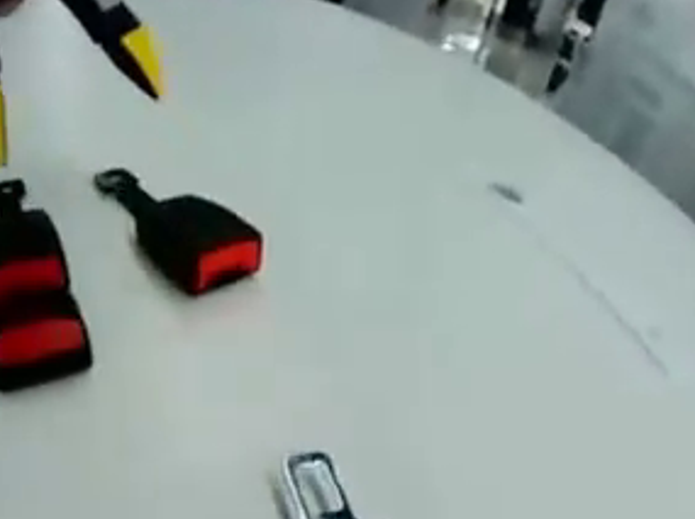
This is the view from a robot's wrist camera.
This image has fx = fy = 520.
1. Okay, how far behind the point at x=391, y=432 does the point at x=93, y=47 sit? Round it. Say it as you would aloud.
Forty-five centimetres
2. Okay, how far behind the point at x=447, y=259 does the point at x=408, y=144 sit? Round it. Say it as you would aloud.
Nineteen centimetres
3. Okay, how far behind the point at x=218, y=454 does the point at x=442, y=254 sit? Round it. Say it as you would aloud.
Nineteen centimetres
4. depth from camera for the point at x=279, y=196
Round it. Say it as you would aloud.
Forty centimetres
